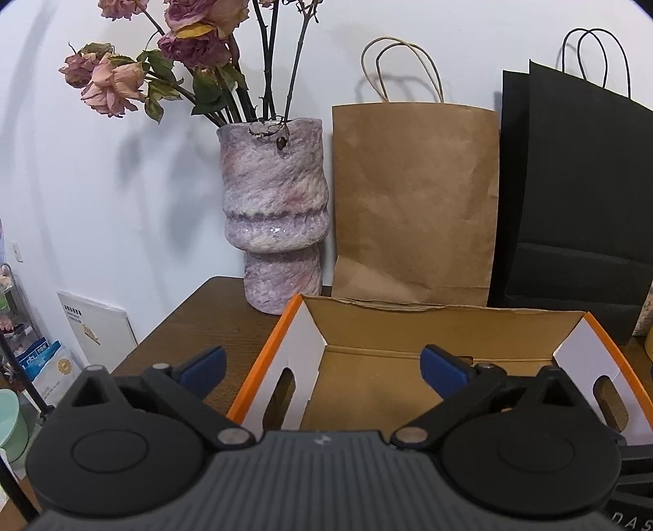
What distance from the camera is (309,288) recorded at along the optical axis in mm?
396

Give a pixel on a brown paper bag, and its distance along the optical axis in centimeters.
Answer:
(412,196), 33.5 centimeters

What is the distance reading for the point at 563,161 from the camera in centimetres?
23.1

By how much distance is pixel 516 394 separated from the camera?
0.079 m

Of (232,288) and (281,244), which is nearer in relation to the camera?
(281,244)

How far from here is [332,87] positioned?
356 millimetres

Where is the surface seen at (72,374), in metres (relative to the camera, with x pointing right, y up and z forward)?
(-1.047, -0.425, 0.891)

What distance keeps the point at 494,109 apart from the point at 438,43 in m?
0.113

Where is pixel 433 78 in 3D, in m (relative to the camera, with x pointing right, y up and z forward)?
(0.141, 0.251, 0.318)

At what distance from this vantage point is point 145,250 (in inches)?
22.13

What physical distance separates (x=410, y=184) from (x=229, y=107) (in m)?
0.225

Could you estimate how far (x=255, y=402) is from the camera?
0.627 ft

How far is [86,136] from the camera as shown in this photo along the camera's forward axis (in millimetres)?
475

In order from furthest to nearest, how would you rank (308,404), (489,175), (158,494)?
(489,175) > (308,404) > (158,494)

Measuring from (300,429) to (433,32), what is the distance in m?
0.478

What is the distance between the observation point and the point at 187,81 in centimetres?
31.7

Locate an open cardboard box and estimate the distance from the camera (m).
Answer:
(429,327), 0.293 m

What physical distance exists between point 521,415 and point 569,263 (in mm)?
317

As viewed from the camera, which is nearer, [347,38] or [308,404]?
[308,404]
